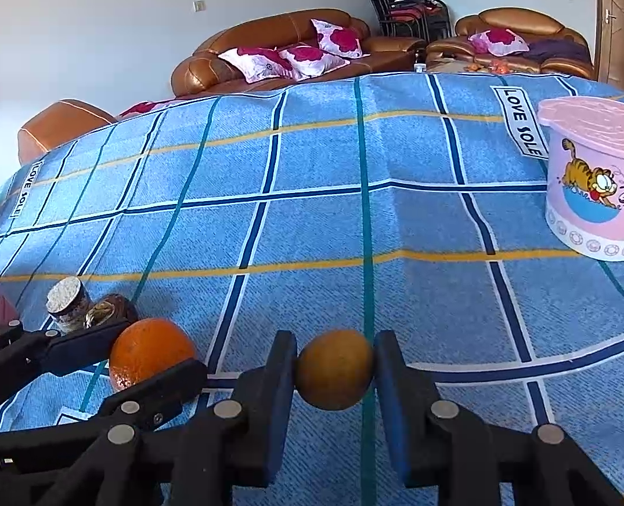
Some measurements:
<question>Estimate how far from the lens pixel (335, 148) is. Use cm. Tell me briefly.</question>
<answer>Roughly 29.8 centimeters from the viewpoint.</answer>
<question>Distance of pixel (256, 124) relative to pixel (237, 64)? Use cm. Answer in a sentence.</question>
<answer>I'd say 211.1 centimeters.</answer>
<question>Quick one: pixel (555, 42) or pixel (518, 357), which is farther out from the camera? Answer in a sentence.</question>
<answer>That's pixel (555, 42).</answer>
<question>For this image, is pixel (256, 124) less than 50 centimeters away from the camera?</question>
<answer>yes</answer>
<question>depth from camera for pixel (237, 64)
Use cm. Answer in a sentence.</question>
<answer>It's about 206.4 centimeters away.</answer>
